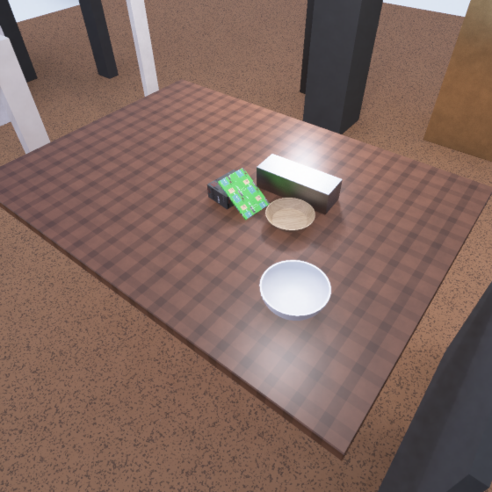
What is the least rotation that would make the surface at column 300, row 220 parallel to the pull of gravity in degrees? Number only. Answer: 89
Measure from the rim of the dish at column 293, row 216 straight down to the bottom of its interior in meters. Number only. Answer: 0.02
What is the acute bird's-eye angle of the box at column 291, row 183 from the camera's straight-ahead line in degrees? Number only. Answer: 54
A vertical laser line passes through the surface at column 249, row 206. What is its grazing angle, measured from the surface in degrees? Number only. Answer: 57
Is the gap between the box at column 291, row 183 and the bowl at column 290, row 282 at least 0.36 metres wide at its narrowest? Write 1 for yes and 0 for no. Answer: 0
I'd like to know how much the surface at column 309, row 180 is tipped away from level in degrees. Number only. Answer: 0
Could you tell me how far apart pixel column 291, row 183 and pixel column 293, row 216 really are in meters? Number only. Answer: 0.08
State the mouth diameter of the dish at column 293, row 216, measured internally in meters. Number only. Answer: 0.11
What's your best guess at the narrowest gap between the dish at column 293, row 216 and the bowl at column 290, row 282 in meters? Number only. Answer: 0.12
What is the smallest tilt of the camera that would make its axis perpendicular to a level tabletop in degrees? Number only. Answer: 45
